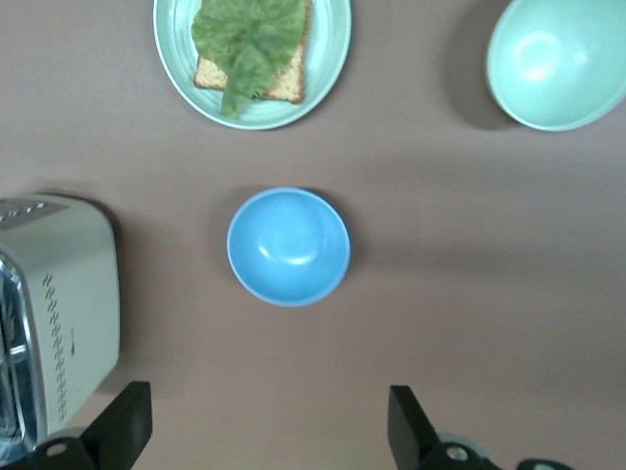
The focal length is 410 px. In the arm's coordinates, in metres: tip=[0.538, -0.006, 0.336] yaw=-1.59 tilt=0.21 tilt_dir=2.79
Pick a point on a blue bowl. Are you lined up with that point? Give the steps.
Blue bowl: pixel (289, 244)
Spot straight below the gripper: (306, 228)
Error right in the image ≈ -0.021 m
Error up in the image ≈ -0.019 m
Image right, in the arm's axes = (cos(yaw), sin(yaw)) = (cos(-1.59), sin(-1.59)) = (-0.019, -1.000)
Image up, in the arm's axes = (-sin(yaw), cos(yaw)) = (1.000, -0.019)
Move = error right · image right + error up · image up = -0.021 · (-0.019, -1.000) + (-0.019) · (1.000, -0.019) = (-0.019, 0.021) m
New position = tip + move = (0.538, -0.006) + (-0.019, 0.021) = (0.519, 0.015) m
Length of the move = √((-0.019)² + 0.021²) = 0.028 m
Lined up (within 0.02 m)? 0.028 ≥ 0.02, so no
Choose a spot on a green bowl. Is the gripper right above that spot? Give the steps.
Green bowl: pixel (557, 51)
Spot straight below the gripper: (306, 228)
Error right in the image ≈ 0.254 m
Error up in the image ≈ 0.183 m
Image right, in the arm's axes = (cos(yaw), sin(yaw)) = (cos(-1.59), sin(-1.59)) = (-0.019, -1.000)
Image up, in the arm's axes = (-sin(yaw), cos(yaw)) = (1.000, -0.019)
Move = error right · image right + error up · image up = 0.254 · (-0.019, -1.000) + 0.183 · (1.000, -0.019) = (0.178, -0.257) m
New position = tip + move = (0.538, -0.006) + (0.178, -0.257) = (0.716, -0.263) m
Length of the move = √(0.178² + (-0.257)²) = 0.313 m
Lined up (within 0.02 m)? 0.313 ≥ 0.02, so no
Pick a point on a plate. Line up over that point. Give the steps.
Plate: pixel (328, 41)
Spot straight below the gripper: (306, 228)
Error right in the image ≈ 0.025 m
Error up in the image ≈ 0.200 m
Image right, in the arm's axes = (cos(yaw), sin(yaw)) = (cos(-1.59), sin(-1.59)) = (-0.019, -1.000)
Image up, in the arm's axes = (-sin(yaw), cos(yaw)) = (1.000, -0.019)
Move = error right · image right + error up · image up = 0.025 · (-0.019, -1.000) + 0.200 · (1.000, -0.019) = (0.200, -0.029) m
New position = tip + move = (0.538, -0.006) + (0.200, -0.029) = (0.738, -0.035) m
Length of the move = √(0.200² + (-0.029)²) = 0.202 m
Lined up before the move (within 0.02 m)? 0.202 ≥ 0.02, so no
